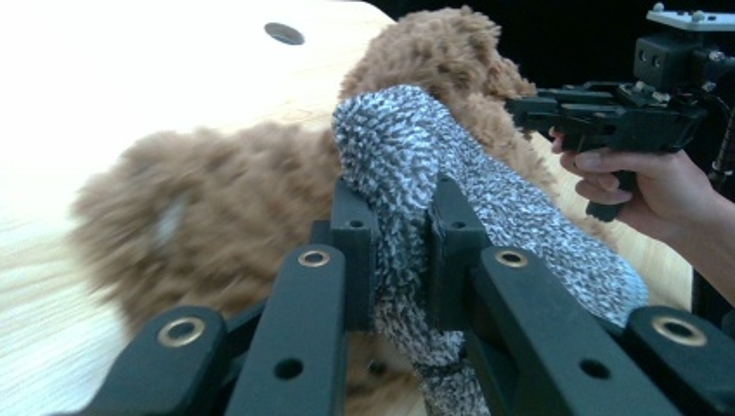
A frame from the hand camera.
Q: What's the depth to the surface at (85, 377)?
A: About 16.1 centimeters.
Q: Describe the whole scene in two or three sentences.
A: A black gripper in the foreground has its jaws closed on a speckled grey fabric item, with a fluffy brown plush item around it on a light wooden table. On the right, a person's hand holds a second black gripper device that reaches toward the brown plush. The background at the top right is dark.
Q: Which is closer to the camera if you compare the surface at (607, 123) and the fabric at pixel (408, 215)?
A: The fabric at pixel (408, 215).
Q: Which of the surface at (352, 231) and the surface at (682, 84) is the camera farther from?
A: The surface at (682, 84).
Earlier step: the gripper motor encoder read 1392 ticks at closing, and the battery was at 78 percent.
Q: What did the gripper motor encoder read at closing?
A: 1392 ticks
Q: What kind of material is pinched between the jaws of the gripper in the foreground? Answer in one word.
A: Fabric
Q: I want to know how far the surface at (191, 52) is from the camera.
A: About 34.6 centimeters.
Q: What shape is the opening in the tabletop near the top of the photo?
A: Round, appearing oval
